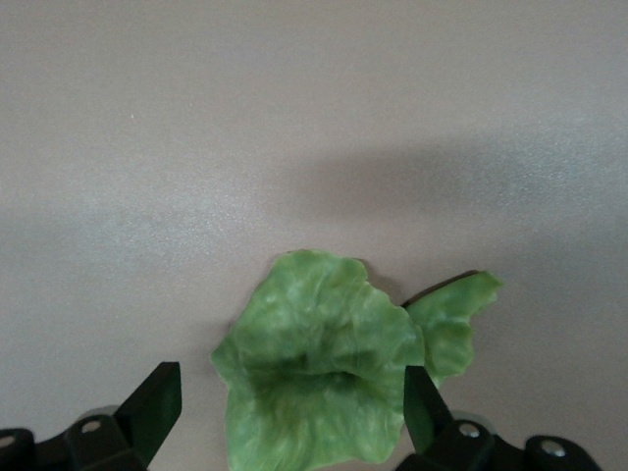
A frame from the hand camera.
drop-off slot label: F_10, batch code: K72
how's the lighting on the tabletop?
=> dim, with soft glare patches and shadows
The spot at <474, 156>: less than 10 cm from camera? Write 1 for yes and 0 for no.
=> 0
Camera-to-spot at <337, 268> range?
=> 17.4 cm
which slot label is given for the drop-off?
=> The drop-off slot label is F_10.
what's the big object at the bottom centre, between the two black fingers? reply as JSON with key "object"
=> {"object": "green lettuce leaf"}
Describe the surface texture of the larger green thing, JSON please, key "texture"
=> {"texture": "wrinkled and wavy"}
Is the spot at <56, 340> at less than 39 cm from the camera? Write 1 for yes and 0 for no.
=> 1
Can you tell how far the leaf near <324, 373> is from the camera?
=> 17.4 cm
